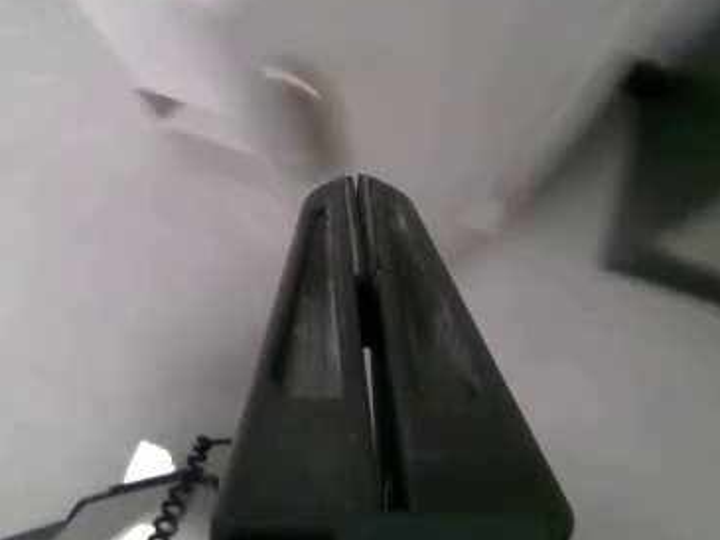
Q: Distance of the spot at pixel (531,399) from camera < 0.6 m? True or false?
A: false
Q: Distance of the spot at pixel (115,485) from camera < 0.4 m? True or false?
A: false
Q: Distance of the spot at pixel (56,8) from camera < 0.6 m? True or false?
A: false
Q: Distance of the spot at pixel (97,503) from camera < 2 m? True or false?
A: true
